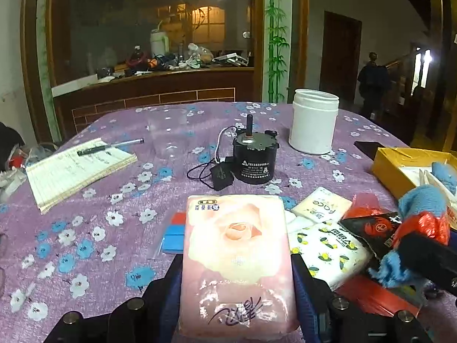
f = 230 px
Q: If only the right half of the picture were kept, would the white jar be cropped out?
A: no
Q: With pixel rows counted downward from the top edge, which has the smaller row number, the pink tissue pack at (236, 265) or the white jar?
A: the white jar
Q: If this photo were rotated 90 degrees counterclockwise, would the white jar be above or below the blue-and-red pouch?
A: above
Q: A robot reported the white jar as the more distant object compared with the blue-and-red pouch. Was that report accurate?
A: yes
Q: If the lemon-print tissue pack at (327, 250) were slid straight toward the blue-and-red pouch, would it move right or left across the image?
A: left
